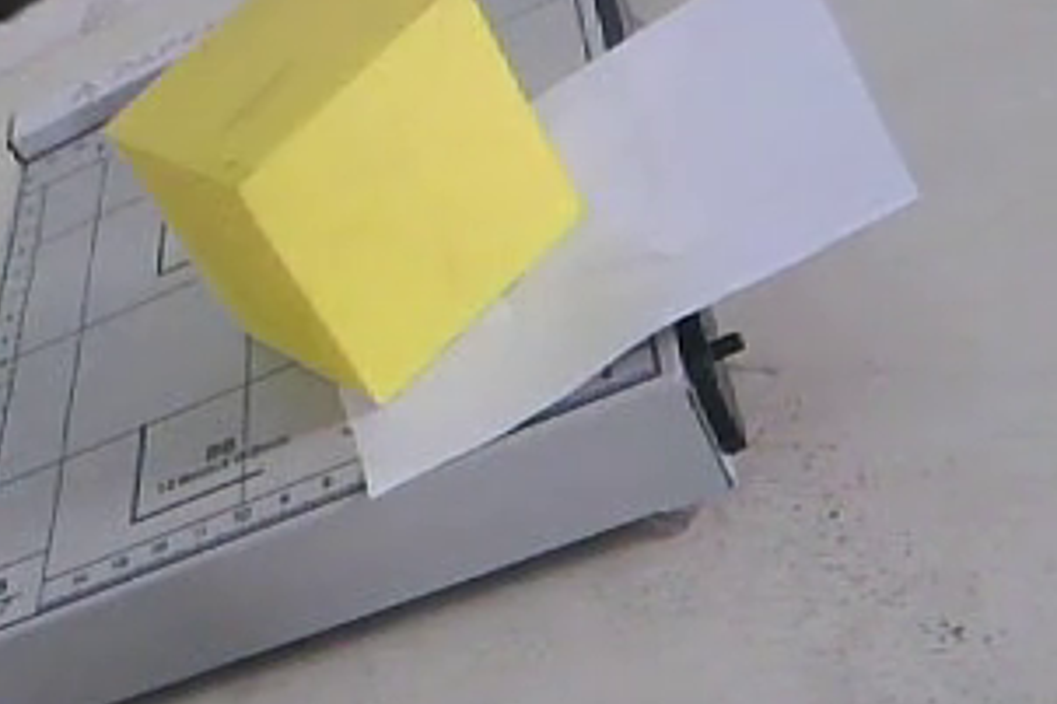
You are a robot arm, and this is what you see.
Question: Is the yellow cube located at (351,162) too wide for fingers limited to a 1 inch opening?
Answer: Yes

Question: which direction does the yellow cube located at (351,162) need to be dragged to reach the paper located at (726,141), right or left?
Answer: Right

